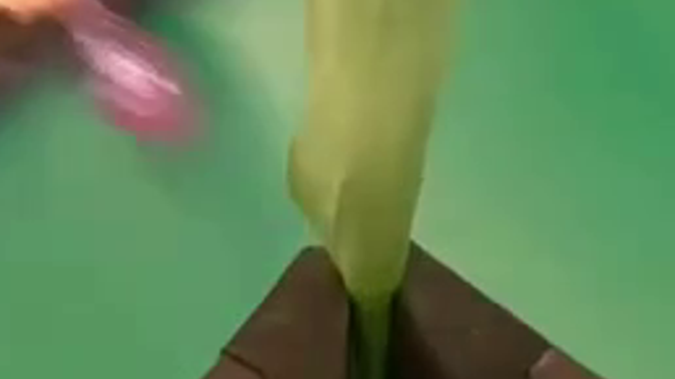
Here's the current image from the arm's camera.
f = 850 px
Give me the depth of the white-budded flower at pixel column 398, row 69. Round it.
Looks like 9 cm.
Give me the depth of the point at column 639, row 32. Round it.
Looks like 45 cm.
Give me the depth of the point at column 425, row 202. Round it.
Looks like 43 cm.
Give me the depth of the point at column 553, row 244. Round it.
Looks like 40 cm.
